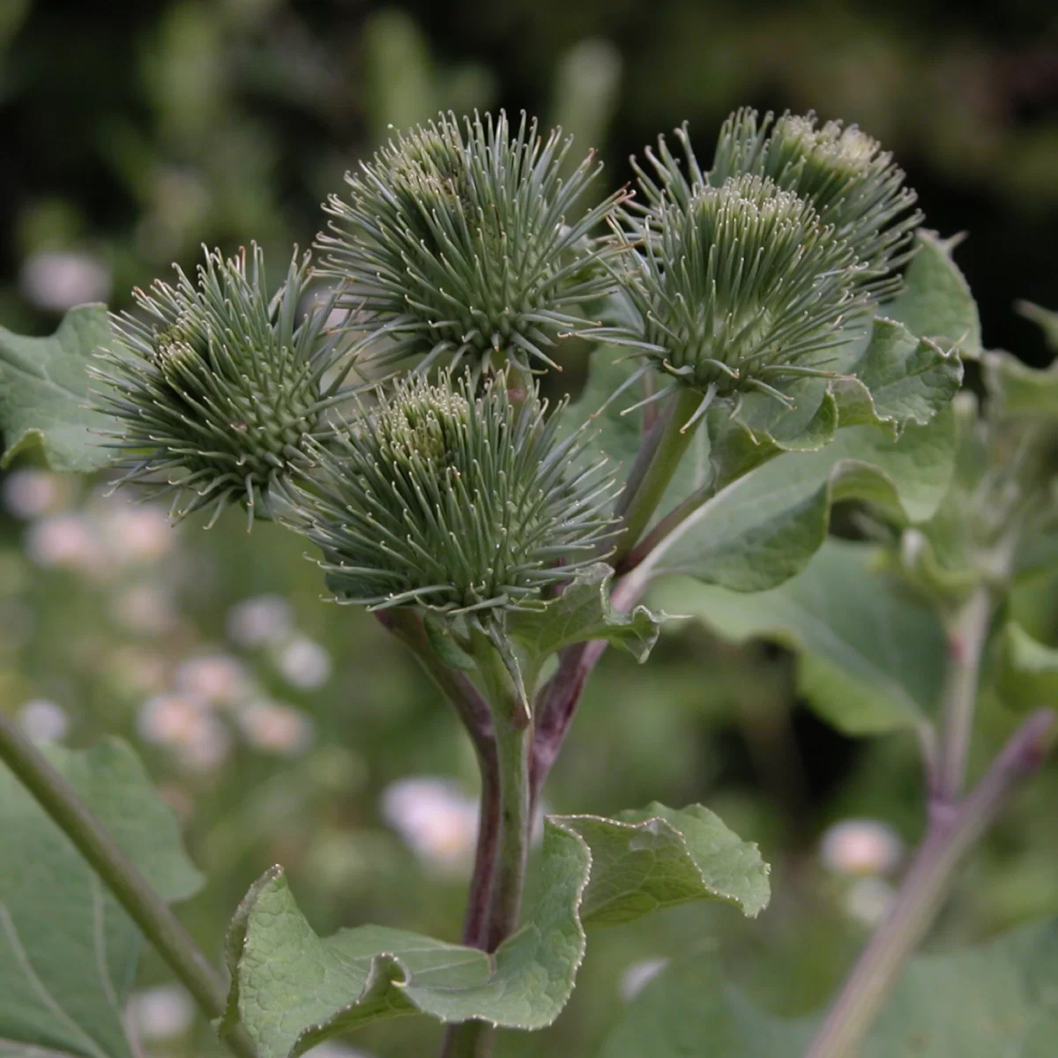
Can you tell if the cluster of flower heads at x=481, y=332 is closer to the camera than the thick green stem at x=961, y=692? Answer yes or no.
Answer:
yes
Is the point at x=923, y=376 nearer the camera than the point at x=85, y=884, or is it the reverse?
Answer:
the point at x=923, y=376
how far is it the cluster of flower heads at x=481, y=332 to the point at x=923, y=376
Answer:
~44 mm
